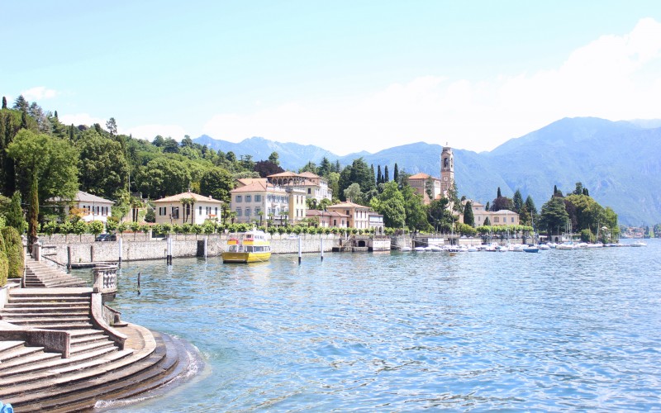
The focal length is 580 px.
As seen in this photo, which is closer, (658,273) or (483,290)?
(483,290)

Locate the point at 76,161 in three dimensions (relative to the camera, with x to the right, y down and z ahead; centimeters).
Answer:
(-3120, -553, 7156)

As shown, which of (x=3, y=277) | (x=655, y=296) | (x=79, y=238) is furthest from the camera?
(x=79, y=238)

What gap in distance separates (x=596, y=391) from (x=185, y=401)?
12.4 metres

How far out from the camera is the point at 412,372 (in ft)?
65.2

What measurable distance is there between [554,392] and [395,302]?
19769mm

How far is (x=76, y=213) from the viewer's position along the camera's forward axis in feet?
239

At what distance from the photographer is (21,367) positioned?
14.5 metres

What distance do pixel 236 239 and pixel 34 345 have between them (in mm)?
58420

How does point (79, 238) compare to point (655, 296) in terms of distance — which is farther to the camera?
point (79, 238)

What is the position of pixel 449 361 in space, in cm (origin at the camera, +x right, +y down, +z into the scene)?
(440, 571, 2148)

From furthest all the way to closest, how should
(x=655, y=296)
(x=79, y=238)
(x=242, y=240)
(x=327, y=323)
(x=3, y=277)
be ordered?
(x=242, y=240), (x=79, y=238), (x=655, y=296), (x=327, y=323), (x=3, y=277)

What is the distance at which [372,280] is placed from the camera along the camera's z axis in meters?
52.8

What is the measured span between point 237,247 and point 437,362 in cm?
5266

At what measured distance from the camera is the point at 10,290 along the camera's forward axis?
67.0 feet

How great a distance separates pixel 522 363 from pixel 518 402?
15.5 ft

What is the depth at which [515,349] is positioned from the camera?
23406 mm

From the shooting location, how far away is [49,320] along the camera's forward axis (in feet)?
61.5

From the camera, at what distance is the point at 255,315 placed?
30.9 meters

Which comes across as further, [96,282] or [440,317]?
[440,317]

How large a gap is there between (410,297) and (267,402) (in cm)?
2510

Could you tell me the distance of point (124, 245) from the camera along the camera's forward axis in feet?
218

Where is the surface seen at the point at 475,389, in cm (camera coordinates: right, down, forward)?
(449, 566, 1803)
